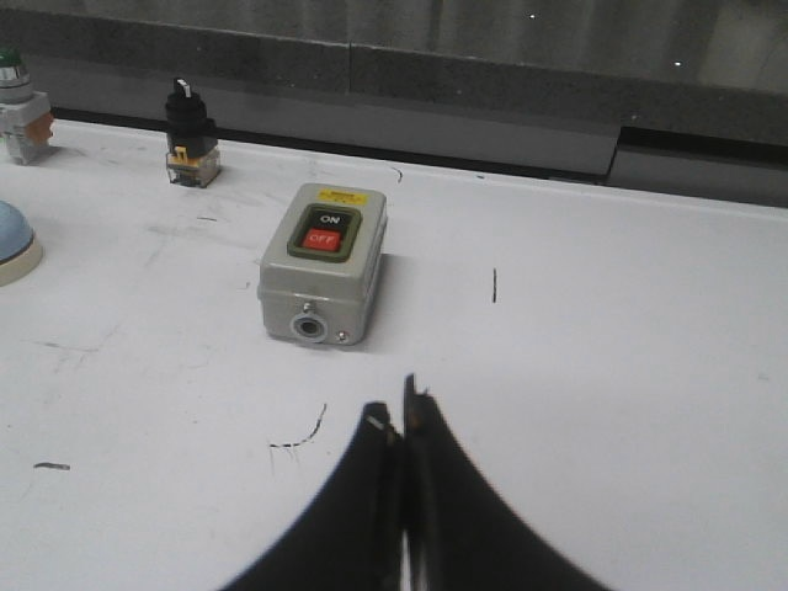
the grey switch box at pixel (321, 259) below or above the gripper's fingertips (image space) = above
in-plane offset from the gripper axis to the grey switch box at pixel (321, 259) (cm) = 4 to the left / 3 down
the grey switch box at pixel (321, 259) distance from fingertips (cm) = 21
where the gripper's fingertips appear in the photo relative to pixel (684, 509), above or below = above
